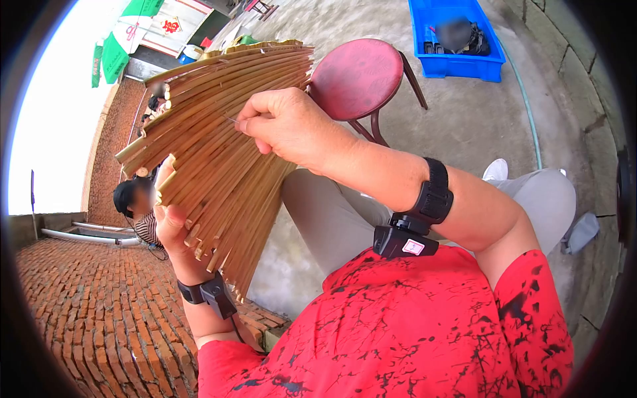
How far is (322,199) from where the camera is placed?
0.492 m

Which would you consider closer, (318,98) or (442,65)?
(318,98)

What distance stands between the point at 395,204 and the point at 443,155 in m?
0.691

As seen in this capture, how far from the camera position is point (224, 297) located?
0.717 ft

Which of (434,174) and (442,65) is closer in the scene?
(434,174)

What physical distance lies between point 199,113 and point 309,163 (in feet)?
0.397

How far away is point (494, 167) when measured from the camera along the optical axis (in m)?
0.525

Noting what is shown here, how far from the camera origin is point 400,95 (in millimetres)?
817

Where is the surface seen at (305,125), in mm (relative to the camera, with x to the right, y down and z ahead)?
(-12, -56, 155)

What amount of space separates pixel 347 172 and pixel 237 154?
173 millimetres

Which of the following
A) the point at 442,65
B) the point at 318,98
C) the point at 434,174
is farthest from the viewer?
the point at 442,65

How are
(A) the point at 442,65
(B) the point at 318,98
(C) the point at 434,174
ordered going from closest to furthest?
(C) the point at 434,174
(B) the point at 318,98
(A) the point at 442,65

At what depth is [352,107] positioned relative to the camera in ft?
1.433

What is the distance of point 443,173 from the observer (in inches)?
6.41

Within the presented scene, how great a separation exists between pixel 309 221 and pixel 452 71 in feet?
2.819

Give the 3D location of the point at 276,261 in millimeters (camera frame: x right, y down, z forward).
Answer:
(-251, 380, 1132)

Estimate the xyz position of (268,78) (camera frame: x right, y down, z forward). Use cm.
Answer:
(-8.1, -18.5, 27.5)

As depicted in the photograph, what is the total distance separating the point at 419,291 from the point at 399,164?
0.145 metres

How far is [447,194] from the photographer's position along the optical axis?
157 mm

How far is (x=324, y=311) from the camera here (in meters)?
0.216

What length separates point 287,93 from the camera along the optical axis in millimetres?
160

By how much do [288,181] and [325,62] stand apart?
0.372 metres
